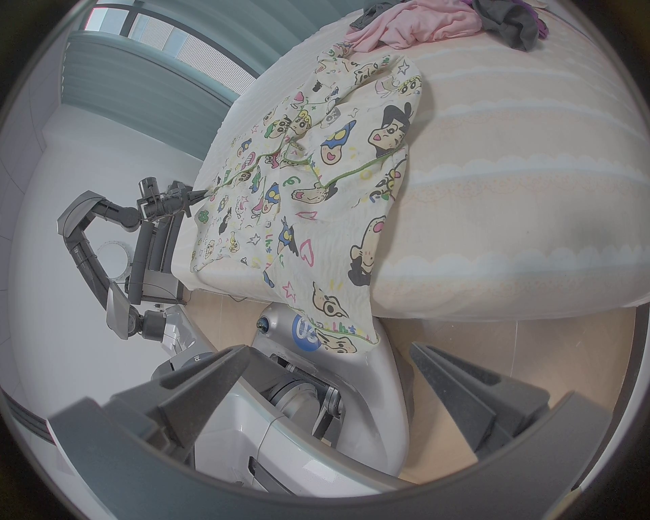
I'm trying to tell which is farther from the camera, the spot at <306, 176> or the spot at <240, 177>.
The spot at <240, 177>.
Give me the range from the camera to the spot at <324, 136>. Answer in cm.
21.6 cm.
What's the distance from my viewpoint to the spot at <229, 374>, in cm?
7.0 cm.
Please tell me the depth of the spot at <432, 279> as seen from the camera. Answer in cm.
11.8 cm.
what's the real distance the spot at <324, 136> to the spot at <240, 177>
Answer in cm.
21.4 cm.
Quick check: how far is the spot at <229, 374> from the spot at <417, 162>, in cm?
20.5 cm.
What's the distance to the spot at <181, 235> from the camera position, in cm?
74.4 cm.
